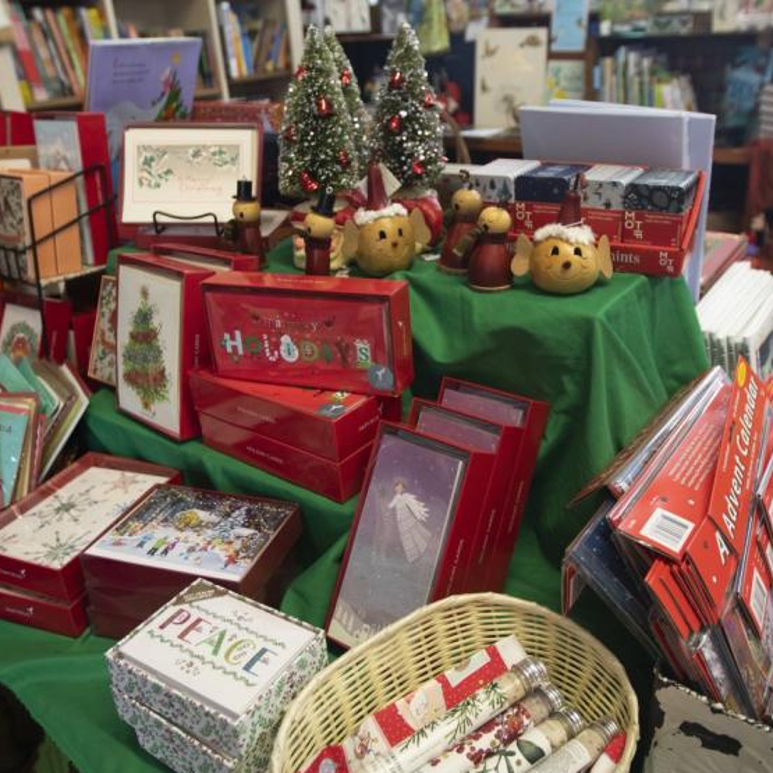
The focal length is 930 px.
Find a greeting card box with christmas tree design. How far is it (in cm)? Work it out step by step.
Location: (187, 549)
Opposite edges: (84, 571), (298, 521)
Span in the image = √((298 - 84)² + (571 - 521)²) = 220 px
Physical span ≈ 18.6 cm
Depth = focal length · physical span / span in the image = 930 · 18.6 / 220 = 78.6 cm
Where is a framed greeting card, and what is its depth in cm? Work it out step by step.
Location: (407, 532)
Opposite edges: (354, 644), (451, 443)
Span in the image = √((451 - 354)² + (644 - 443)²) = 223 px
Physical span ≈ 17.5 cm
Depth = focal length · physical span / span in the image = 930 · 17.5 / 223 = 73.0 cm
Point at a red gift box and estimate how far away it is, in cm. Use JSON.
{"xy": [48, 504], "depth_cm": 87.2}
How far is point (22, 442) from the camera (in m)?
0.903
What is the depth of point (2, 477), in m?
0.890
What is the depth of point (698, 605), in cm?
56.6
